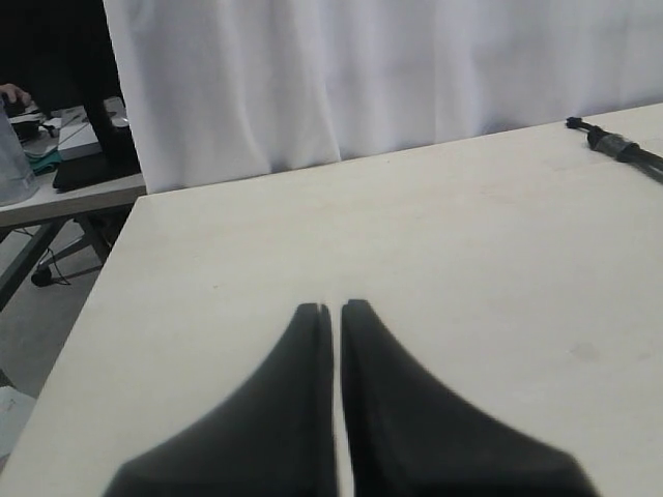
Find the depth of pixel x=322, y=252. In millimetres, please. Roughly 505mm.
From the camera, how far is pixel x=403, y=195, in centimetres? It's 57.9cm away.
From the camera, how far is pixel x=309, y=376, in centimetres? I'd say 8.2cm.
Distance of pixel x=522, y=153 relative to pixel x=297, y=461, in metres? roughly 0.624m
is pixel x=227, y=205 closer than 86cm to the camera Yep
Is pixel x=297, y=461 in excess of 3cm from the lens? Yep
